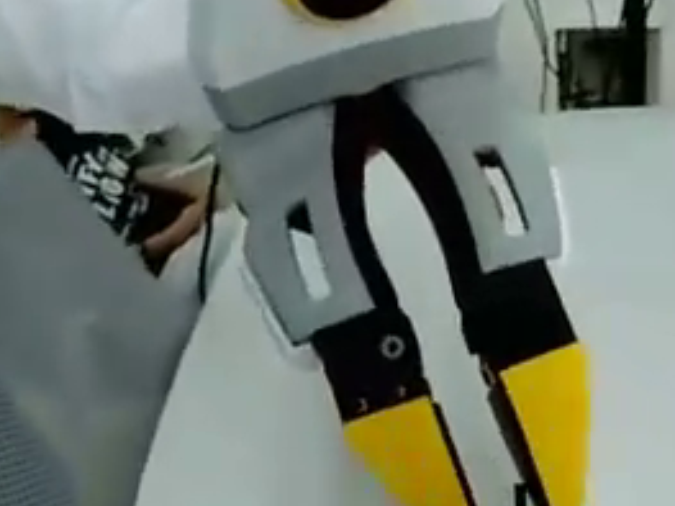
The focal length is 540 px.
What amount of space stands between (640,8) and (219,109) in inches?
31.59

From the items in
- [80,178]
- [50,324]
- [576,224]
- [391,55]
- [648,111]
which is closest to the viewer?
[391,55]

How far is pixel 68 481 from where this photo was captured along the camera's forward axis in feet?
0.73

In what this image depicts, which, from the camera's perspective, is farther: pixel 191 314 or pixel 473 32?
pixel 191 314

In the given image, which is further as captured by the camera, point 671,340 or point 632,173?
point 632,173

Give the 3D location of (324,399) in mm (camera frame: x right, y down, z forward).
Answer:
(-7, 67, 247)

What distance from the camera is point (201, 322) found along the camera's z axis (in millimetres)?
336

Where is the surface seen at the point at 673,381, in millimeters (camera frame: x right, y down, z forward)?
(142, 52, 195)

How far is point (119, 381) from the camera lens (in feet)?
0.90

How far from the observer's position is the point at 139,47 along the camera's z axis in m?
0.20

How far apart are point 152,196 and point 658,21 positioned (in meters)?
1.82

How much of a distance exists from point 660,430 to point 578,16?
191.9 centimetres

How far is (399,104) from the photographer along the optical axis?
0.14 metres

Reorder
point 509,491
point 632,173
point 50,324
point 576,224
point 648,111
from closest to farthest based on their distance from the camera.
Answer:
point 509,491 → point 50,324 → point 576,224 → point 632,173 → point 648,111

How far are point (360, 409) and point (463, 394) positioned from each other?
0.12m

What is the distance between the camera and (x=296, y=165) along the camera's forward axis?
0.14 m

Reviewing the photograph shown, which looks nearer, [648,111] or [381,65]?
[381,65]

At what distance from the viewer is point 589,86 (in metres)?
2.16

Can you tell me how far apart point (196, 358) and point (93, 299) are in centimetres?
7.0

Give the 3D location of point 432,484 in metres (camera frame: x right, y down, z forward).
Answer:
(0.019, 0.049, 0.107)

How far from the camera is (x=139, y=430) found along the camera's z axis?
0.27m

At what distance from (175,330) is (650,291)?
27.6cm

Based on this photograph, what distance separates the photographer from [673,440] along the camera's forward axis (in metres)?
0.17
